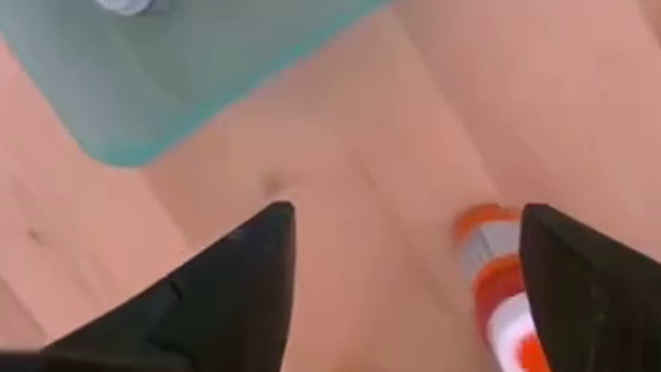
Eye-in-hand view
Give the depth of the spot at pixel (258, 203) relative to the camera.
29.0 centimetres
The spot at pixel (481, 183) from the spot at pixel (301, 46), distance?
10.5 centimetres
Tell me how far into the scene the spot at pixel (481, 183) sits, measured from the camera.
27.9 centimetres
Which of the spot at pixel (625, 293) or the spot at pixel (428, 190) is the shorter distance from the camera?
The spot at pixel (625, 293)
